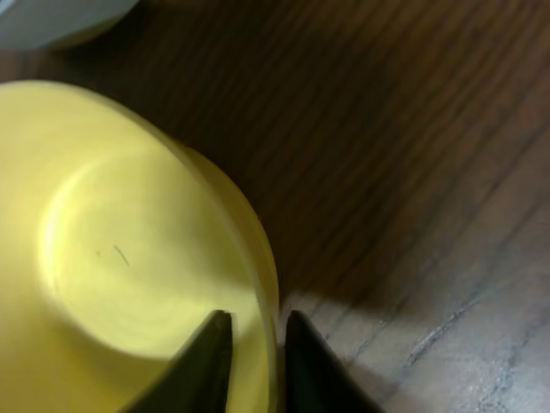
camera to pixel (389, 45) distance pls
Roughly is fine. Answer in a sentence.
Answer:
Pixel (389, 45) lies at roughly 10 cm from the camera.
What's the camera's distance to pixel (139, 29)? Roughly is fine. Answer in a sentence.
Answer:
The camera sees pixel (139, 29) at a depth of 12 cm.
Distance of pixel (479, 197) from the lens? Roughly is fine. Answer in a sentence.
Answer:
The estimated depth of pixel (479, 197) from the camera is 10 cm.
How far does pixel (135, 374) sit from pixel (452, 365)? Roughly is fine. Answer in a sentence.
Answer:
The real-world distance between pixel (452, 365) and pixel (135, 374) is approximately 10 cm.
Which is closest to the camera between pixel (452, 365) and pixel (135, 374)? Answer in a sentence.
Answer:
Of pixel (135, 374) and pixel (452, 365), the one nearer the lens is pixel (452, 365).
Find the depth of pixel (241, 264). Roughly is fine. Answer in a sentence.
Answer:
The distance between the lens and pixel (241, 264) is 12 cm.
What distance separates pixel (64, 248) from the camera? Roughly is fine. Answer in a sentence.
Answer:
The z-distance from the camera to pixel (64, 248) is 13 cm.
